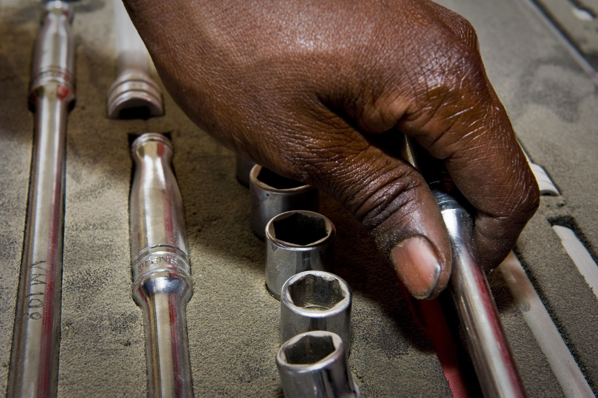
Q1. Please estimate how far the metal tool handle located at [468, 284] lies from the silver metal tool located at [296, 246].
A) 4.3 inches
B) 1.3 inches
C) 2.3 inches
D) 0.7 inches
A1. C

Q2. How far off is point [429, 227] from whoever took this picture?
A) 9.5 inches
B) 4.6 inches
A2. A

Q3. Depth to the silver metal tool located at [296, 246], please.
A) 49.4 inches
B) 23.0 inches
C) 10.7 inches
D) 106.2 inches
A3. C

